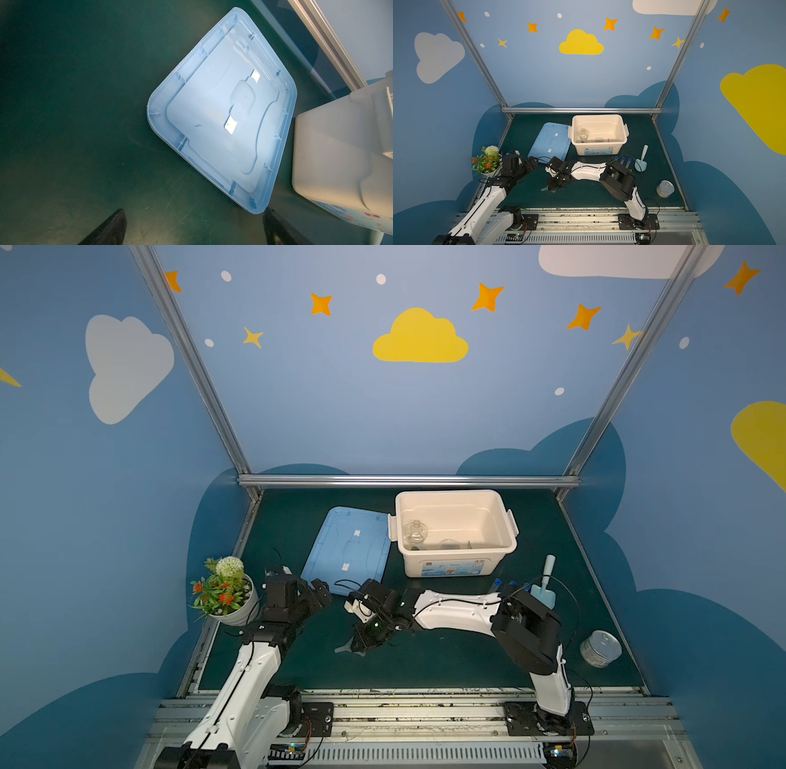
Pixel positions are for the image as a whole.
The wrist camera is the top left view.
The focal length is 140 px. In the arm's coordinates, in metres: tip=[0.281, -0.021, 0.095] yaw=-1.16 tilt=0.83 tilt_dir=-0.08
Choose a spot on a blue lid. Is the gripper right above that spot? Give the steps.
Blue lid: at (221, 118)
Where the gripper would land: (160, 195)
Error right in the picture ≈ 0.093 m
Error up in the picture ≈ 0.103 m
Picture right, in the arm's axes = (cos(yaw), sin(yaw)) = (cos(-1.16), sin(-1.16)) = (0.399, -0.917)
Picture up, in the arm's axes = (-sin(yaw), cos(yaw)) = (0.917, 0.399)
Move = error right × picture right + error up × picture up = 0.093 × (0.399, -0.917) + 0.103 × (0.917, 0.399) = (0.132, -0.044) m
Goal = tip + move = (0.281, -0.021) + (0.132, -0.044) = (0.413, -0.065) m
Distance to move = √(0.132² + (-0.044)²) = 0.139 m
Lined up (within 0.02 m)? 0.139 ≥ 0.02, so no
